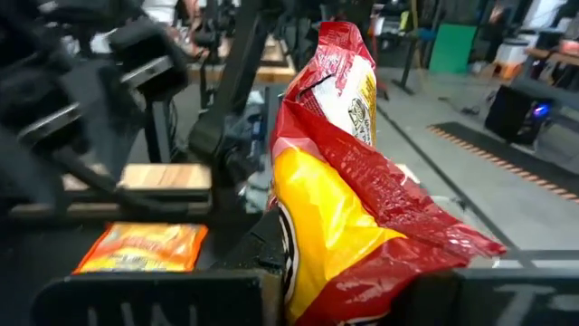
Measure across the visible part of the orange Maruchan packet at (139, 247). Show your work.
Real size ≈ 13.8 cm
Opposite edges: (91, 248), (199, 246)
Size in pixels = √((199 - 91)² + (248 - 246)²) = 108 px
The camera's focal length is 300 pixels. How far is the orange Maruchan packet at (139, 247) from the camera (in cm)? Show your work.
Distance = focal length · real size / size in pixels = 300 · 13.8 / 108 = 38.3 cm
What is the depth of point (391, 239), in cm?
6.2
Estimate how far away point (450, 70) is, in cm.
448.8
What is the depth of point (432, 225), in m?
0.067
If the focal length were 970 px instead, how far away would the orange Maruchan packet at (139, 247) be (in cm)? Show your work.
Distance = focal length · real size / size in pixels = 970 · 13.8 / 108 = 123.9 cm
